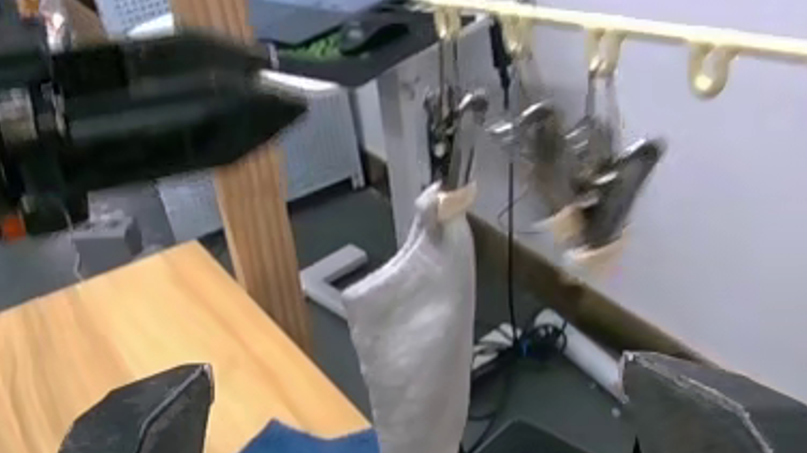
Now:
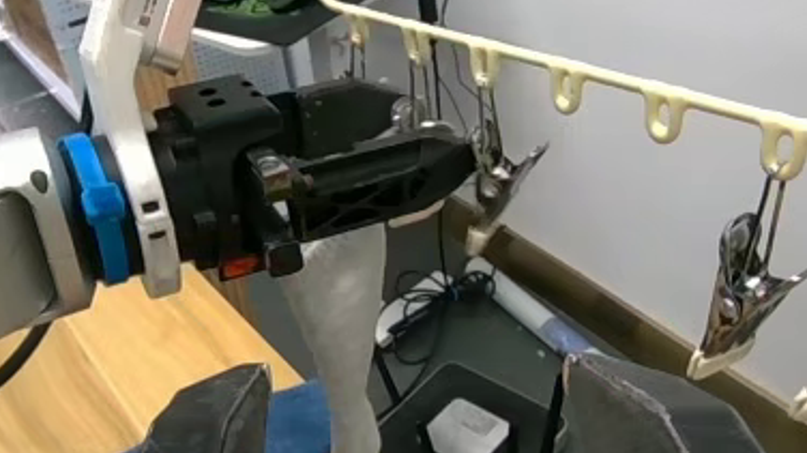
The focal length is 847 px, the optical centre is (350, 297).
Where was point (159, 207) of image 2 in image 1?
moved
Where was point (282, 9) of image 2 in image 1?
[352, 51]
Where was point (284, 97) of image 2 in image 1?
moved
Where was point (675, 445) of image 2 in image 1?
on the gripper
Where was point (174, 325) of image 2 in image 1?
[234, 363]
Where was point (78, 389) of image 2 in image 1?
hidden
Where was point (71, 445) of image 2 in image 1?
out of view
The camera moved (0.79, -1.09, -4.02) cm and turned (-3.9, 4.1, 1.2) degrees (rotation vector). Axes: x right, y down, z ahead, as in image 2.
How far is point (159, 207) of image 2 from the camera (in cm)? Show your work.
In image 1: it moved, so can't triangulate
Depth by eye: about 25.0 cm
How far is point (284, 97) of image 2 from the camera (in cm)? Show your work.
In image 1: it moved, so can't triangulate
Depth by eye: about 28.7 cm
